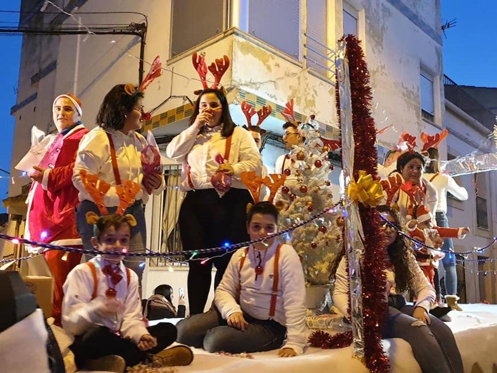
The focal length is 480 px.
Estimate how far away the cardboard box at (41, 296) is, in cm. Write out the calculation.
Endpoints: (25, 275), (50, 317)
Real span ≈ 24.9 cm
Apparent span = sqrt((50 - 25)^2 + (317 - 275)^2) = 49 px
Depth = focal length * real span / apparent span = 480 * 24.9 / 49 = 243.9 cm
